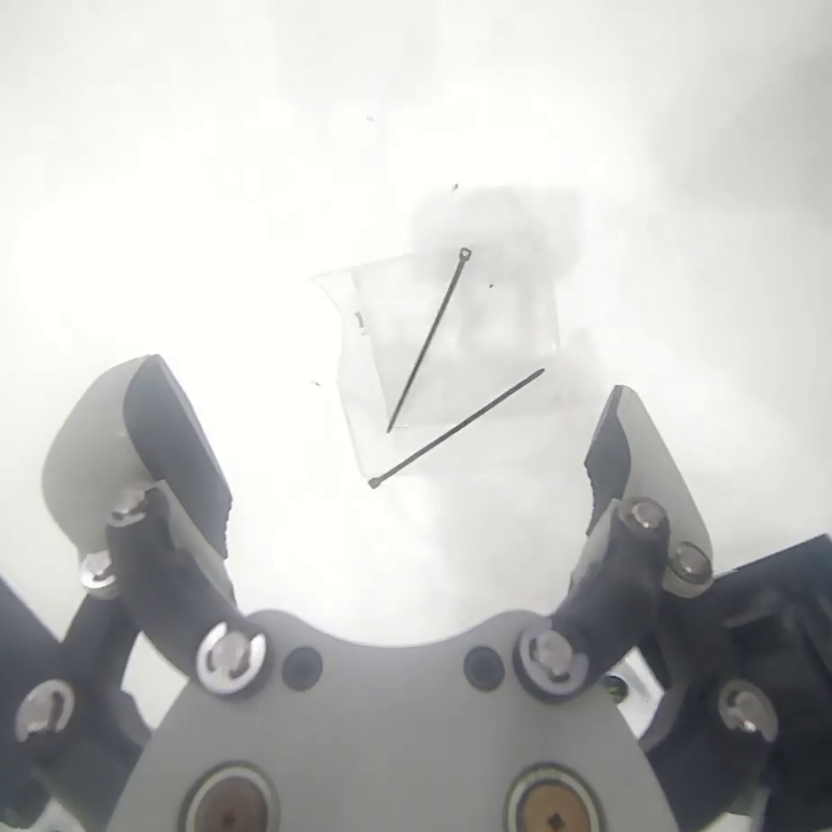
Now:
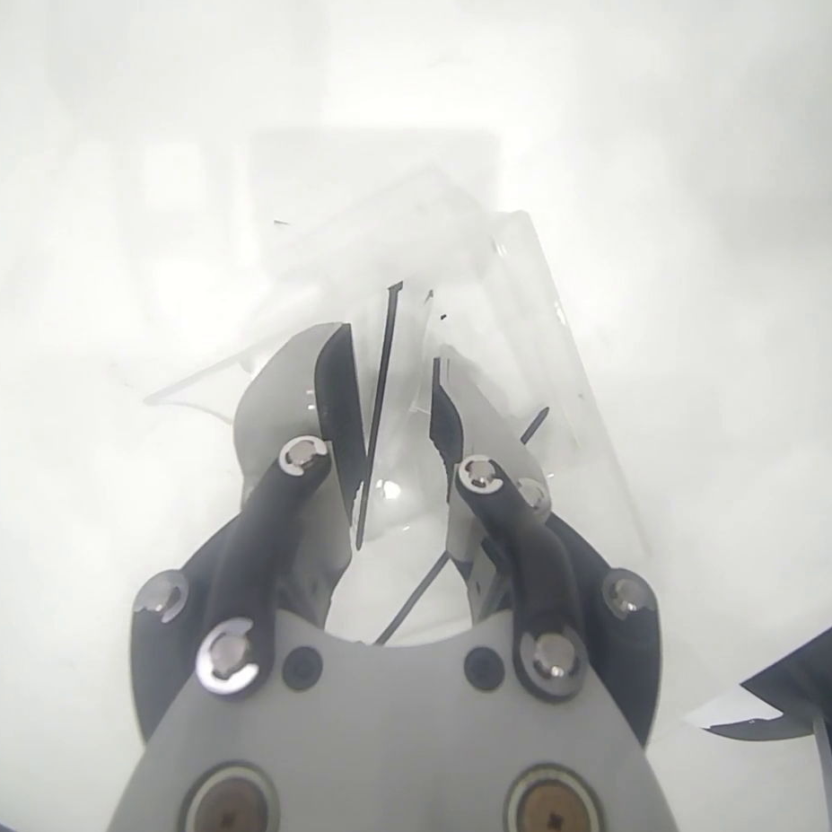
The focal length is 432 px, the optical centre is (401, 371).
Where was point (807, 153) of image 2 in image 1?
[741, 133]
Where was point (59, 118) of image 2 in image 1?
[254, 27]
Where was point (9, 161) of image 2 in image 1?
[215, 48]
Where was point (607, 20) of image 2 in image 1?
[608, 20]
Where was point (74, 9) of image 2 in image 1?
out of view
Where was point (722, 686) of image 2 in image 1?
hidden
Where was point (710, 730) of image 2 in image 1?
hidden
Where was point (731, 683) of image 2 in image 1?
hidden
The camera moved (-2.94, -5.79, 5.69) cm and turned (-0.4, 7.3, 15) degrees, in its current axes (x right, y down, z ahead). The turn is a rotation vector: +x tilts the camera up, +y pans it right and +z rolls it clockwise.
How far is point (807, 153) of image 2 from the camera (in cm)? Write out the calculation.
In image 1: (741, 133)
Lens distortion: too large to triangulate
Depth ≈ 10.7 cm
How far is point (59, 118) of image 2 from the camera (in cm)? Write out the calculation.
In image 1: (254, 27)
Lens distortion: too large to triangulate
Depth ≈ 11.4 cm
